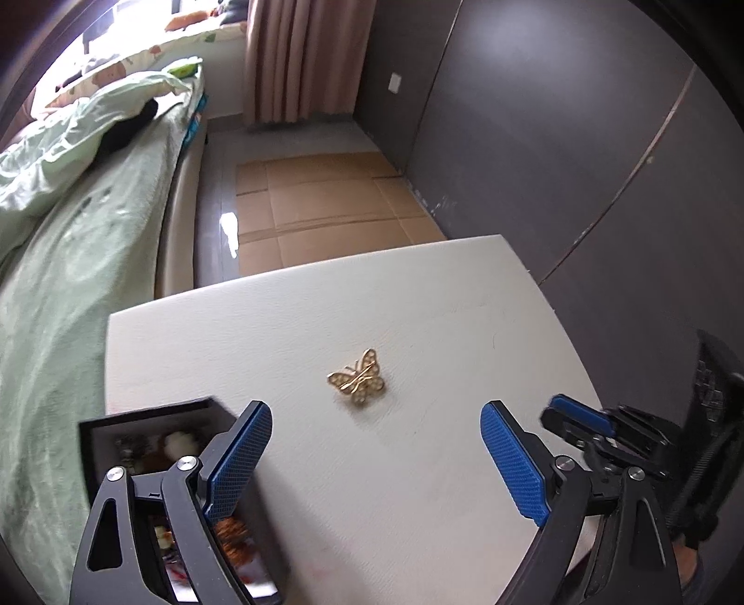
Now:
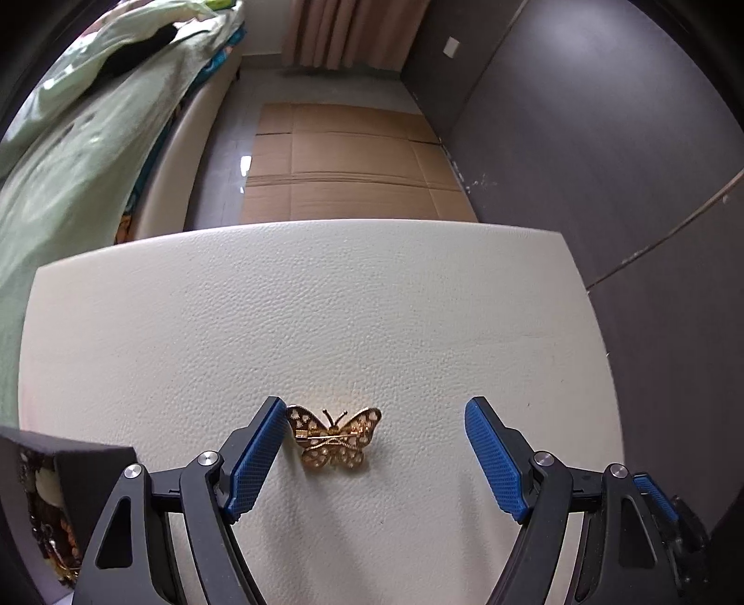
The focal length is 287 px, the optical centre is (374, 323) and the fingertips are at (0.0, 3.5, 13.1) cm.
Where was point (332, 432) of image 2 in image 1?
[356, 375]
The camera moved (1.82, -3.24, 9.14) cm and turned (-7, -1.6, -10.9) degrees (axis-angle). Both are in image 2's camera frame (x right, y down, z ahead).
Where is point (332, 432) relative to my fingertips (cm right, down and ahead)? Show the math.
Match in image 1: (356, 375)
Lens distortion: small
With the camera's turn undone = (356, 375) rotated by (7, 1.6, 10.9) degrees = (358, 336)
Parallax in y = 336 - 432 = -96 px
Pixels from centre = 336 - 323 = 13 px
Depth = (focal length * move down - pixels from centre * move ahead) / parallax = (287 * (-3.24) - 13 * 9.14) / (-96) = (-929.88 - 118.82) / (-96) = -1048.7 / (-96) = 10.9 cm
Right of the camera ~ -1.7 cm
Down from the camera ~ 4.4 cm
Offset = (right, down, depth) - fingertips = (-1.7, 4.4, 10.9) - (0.0, 3.5, 13.1) = (-1.7, 0.9, -2.2) cm
Would closing now pinch that exact spot? yes
